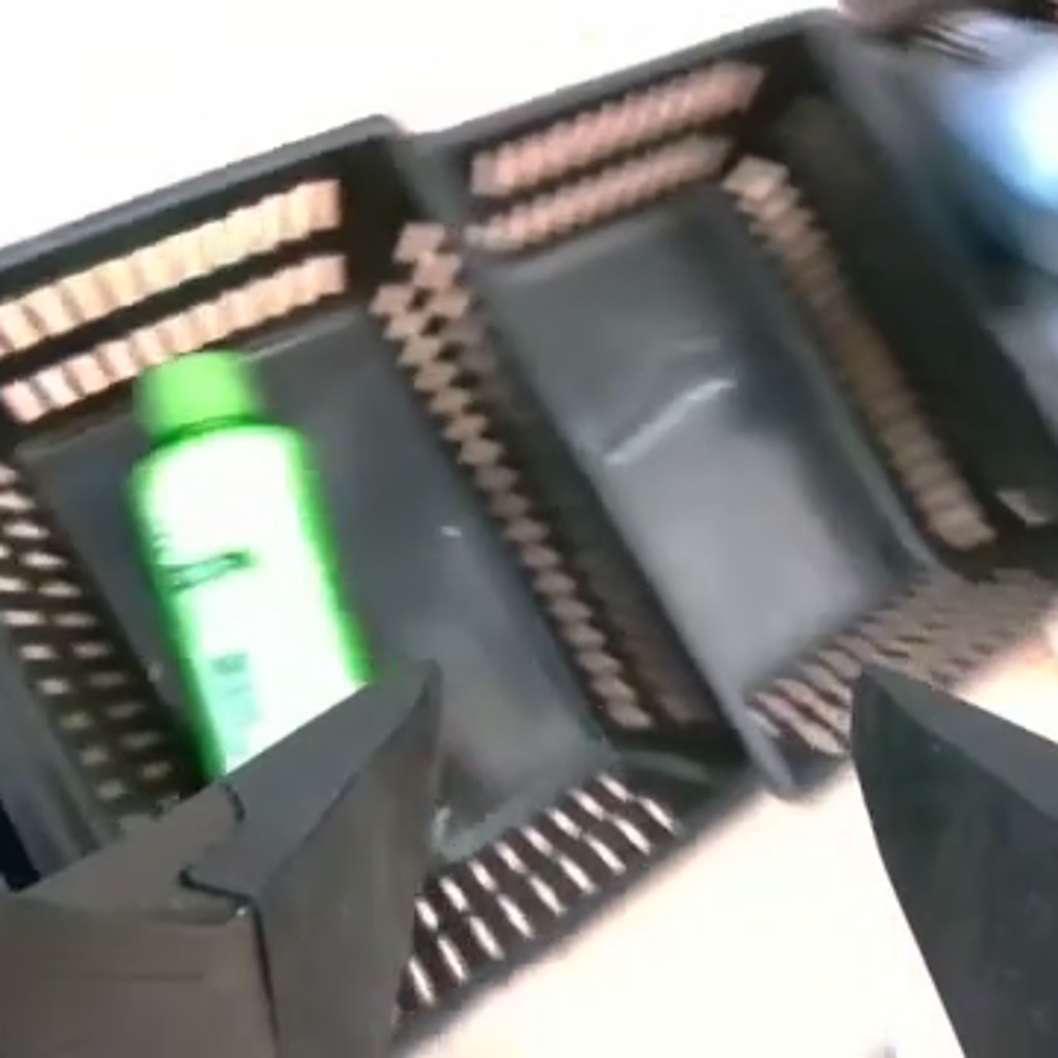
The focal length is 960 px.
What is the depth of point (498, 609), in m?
0.23
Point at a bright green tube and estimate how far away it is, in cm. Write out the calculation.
Location: (242, 574)
Opposite edges: (154, 580), (324, 531)
Apparent size = √((324 - 154)² + (580 - 531)²) = 177 px
Physical size ≈ 3.5 cm
Distance = focal length × physical size / apparent size = 960 × 3.5 / 177 = 19.0 cm
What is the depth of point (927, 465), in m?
0.26
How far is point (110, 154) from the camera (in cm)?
23.3
